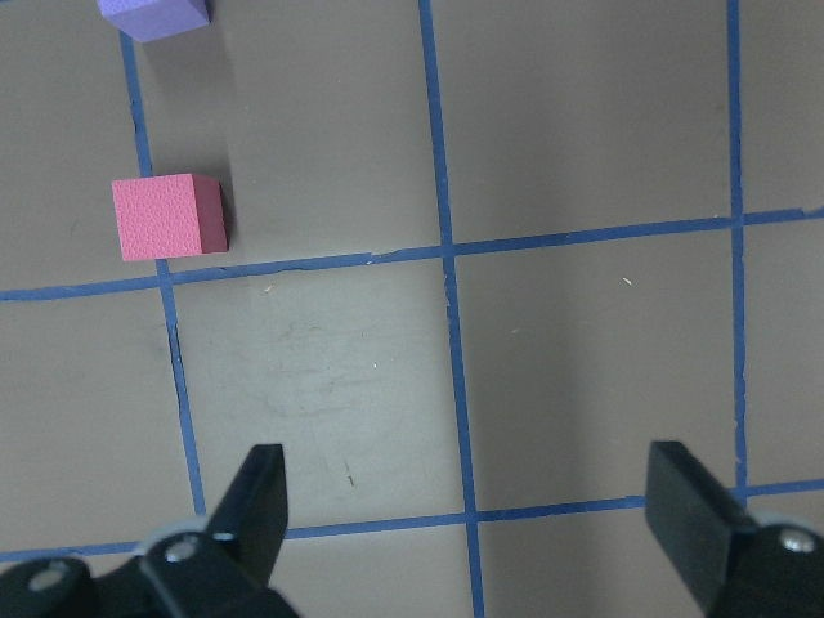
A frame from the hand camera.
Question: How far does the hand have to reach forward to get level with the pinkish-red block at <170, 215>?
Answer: Approximately 0.29m

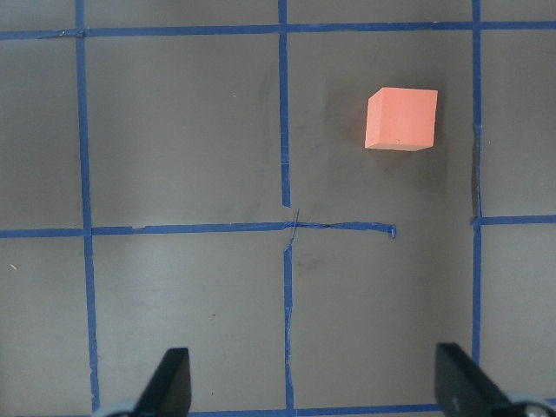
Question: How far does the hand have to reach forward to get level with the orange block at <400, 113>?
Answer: Approximately 0.29m

